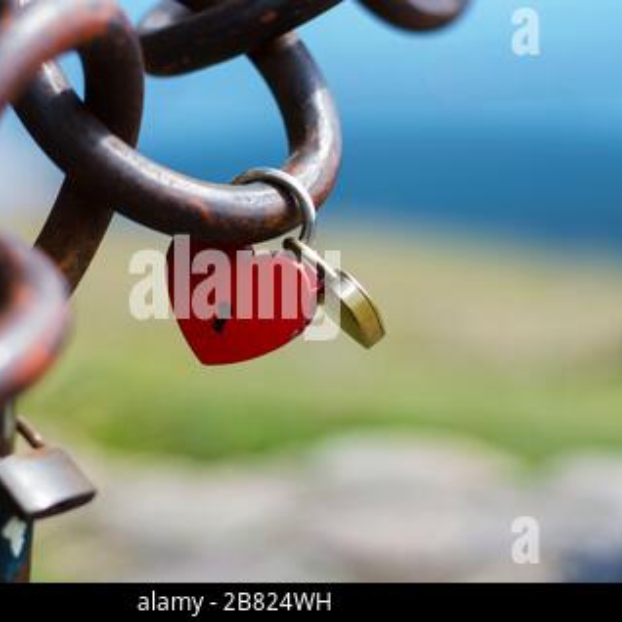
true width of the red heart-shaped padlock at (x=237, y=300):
32 millimetres
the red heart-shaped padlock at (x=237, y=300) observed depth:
437 millimetres
